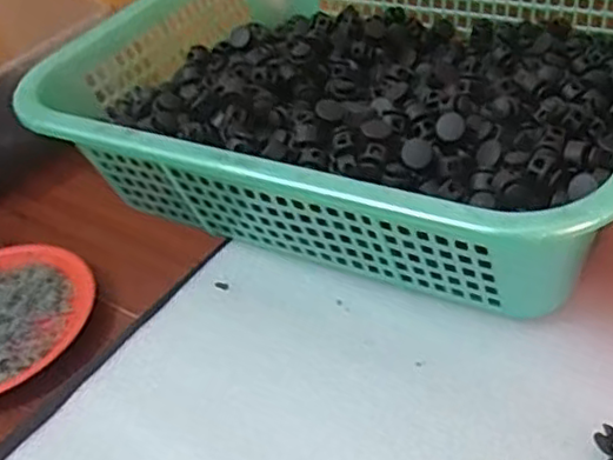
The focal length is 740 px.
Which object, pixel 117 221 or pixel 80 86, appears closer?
pixel 80 86

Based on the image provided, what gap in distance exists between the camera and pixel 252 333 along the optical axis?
43.4 cm

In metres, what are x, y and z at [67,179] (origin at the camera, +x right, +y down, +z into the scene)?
(-0.285, -0.061, 0.979)

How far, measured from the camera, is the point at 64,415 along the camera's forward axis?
422 mm

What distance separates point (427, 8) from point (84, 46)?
0.848ft

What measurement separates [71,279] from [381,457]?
53.7cm

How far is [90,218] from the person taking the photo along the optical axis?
3.229 ft

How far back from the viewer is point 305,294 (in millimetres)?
450

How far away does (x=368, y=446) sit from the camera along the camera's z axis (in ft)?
1.209

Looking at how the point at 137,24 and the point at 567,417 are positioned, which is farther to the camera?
the point at 137,24

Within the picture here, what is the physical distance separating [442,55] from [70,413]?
359mm

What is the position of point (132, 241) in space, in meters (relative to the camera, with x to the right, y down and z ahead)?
(-0.211, 0.016, 0.981)

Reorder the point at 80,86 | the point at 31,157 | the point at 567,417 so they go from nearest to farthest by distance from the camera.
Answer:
the point at 567,417 → the point at 80,86 → the point at 31,157

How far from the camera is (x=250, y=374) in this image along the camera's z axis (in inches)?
16.31

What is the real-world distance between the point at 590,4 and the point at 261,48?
9.34 inches

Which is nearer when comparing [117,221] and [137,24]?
[137,24]

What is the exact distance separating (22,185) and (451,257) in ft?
2.383

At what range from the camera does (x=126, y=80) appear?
567 millimetres

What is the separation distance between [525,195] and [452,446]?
12.9 centimetres

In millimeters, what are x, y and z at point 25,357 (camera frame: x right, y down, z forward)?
(-263, 123, 764)

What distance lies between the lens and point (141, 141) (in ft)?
1.383

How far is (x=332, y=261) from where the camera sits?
451 mm

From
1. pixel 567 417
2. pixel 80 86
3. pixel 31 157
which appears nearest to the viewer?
pixel 567 417
